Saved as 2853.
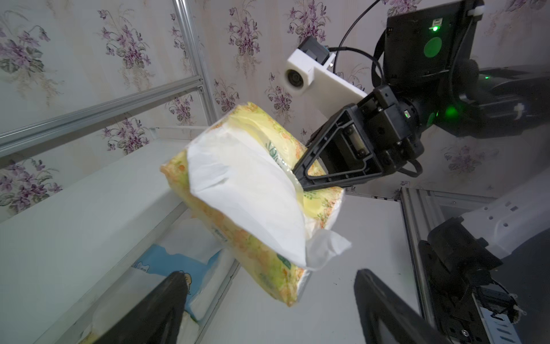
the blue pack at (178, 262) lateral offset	5 inches to the left
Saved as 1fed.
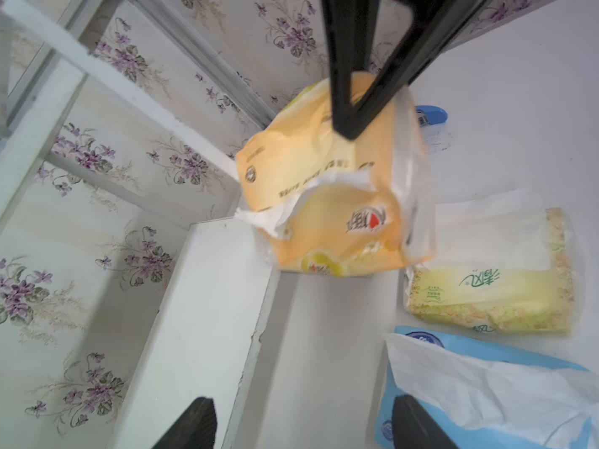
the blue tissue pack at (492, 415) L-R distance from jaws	5 inches to the right
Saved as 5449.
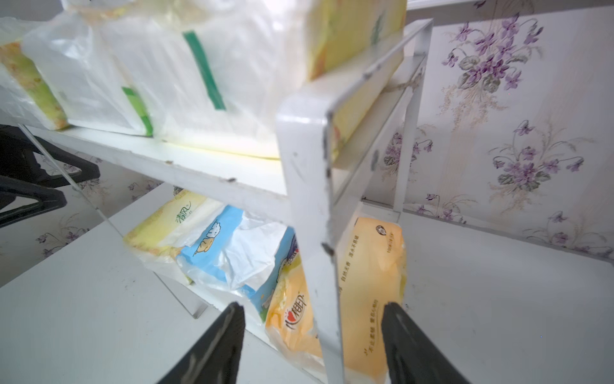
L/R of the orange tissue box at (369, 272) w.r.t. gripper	right
